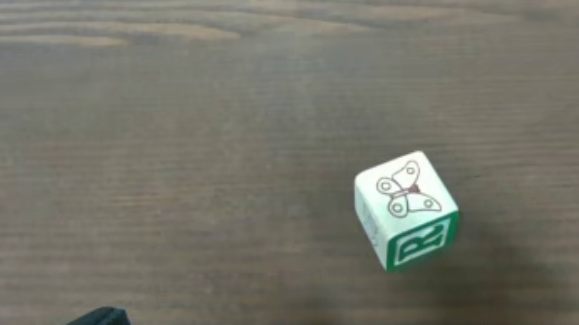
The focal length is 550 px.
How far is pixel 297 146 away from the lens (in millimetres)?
256

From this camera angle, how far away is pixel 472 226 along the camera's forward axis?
220 mm

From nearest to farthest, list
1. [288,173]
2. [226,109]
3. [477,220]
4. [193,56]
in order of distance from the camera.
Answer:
[477,220]
[288,173]
[226,109]
[193,56]

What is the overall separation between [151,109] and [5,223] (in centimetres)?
7.9

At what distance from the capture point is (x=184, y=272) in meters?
0.227

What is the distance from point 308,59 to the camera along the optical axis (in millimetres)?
289

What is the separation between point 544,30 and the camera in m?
0.280

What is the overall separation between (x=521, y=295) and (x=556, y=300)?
13 mm

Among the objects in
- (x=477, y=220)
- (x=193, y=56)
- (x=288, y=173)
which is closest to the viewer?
(x=477, y=220)

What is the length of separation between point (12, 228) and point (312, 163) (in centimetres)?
12.9

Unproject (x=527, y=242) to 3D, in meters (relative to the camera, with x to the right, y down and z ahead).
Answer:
(0.098, 0.033, 0.213)

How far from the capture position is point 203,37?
1.010 ft

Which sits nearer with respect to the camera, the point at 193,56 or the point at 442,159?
the point at 442,159

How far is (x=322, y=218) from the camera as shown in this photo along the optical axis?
232 mm

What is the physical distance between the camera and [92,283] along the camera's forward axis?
230 millimetres

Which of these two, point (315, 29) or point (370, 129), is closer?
point (370, 129)

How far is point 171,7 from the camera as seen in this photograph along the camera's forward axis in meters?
0.327

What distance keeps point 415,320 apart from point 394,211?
0.043 meters

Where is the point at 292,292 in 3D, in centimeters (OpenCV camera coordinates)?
(0.2, 5.0, 21.6)

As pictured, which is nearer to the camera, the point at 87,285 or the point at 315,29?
the point at 87,285

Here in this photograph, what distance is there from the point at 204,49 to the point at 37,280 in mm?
138

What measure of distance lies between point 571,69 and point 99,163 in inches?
9.30

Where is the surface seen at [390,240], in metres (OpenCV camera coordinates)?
(0.036, 0.028, 0.192)
